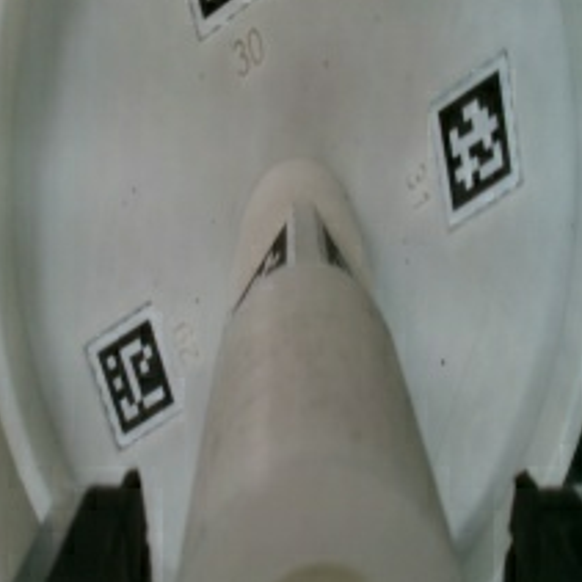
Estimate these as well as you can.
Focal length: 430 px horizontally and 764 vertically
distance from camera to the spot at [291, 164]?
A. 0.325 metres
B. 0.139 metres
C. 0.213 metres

B

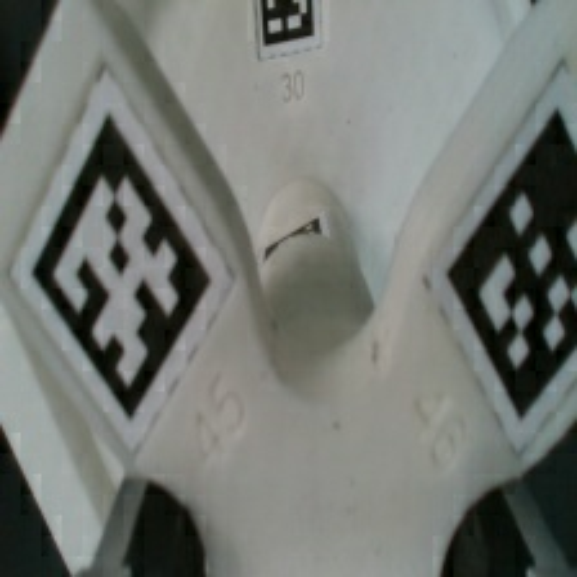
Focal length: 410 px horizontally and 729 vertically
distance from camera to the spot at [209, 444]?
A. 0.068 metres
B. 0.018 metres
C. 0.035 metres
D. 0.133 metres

A

